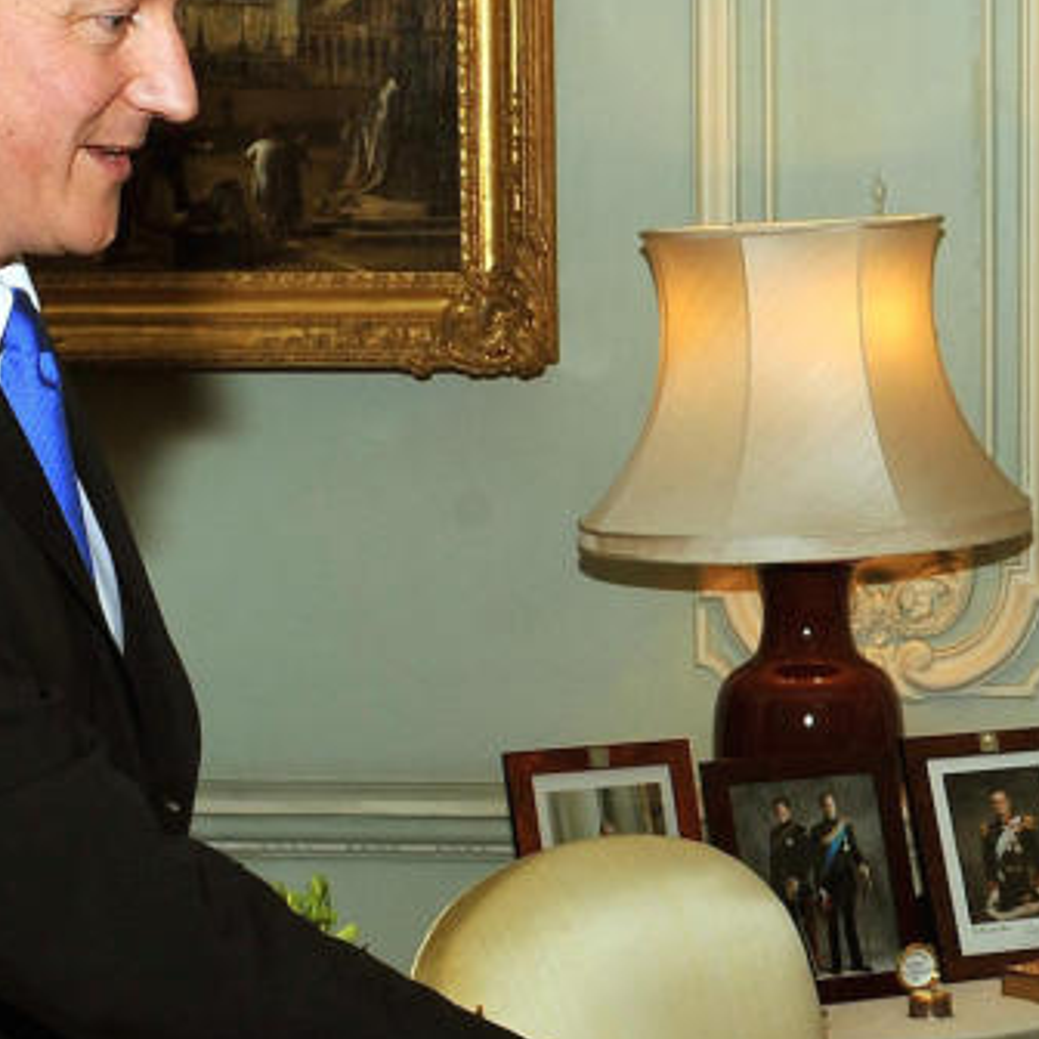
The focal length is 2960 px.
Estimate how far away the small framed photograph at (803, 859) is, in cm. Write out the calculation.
Edge pixels: (830, 768), (830, 1000)
Actual span ≈ 29.7 cm
Span in pixels = 1000 - 768 = 232 px
Distance = focal length * actual span / span in pixels = 2960 * 29.7 / 232 = 378.9 cm
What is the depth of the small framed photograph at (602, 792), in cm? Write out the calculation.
Edge pixels: (508, 805), (701, 787)
Actual span ≈ 25.8 cm
Span in pixels = sqrt((701 - 508)^2 + (805 - 787)^2) = 194 px
Distance = focal length * actual span / span in pixels = 2960 * 25.8 / 194 = 393.6 cm
